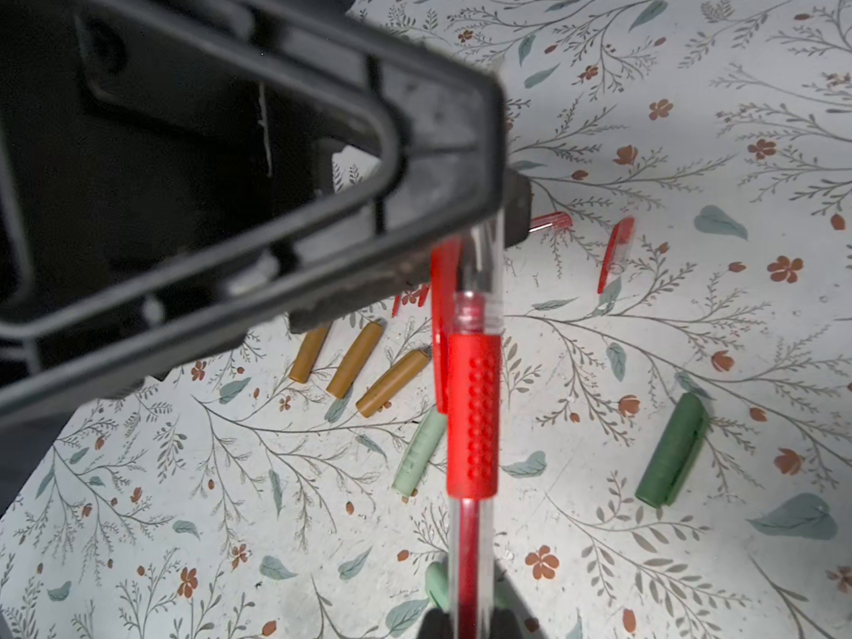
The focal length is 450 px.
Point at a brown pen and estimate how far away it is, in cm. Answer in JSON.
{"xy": [409, 365], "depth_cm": 30.4}
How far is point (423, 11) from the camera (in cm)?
46.2
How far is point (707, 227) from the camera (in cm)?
27.4
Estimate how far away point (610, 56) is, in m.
0.349
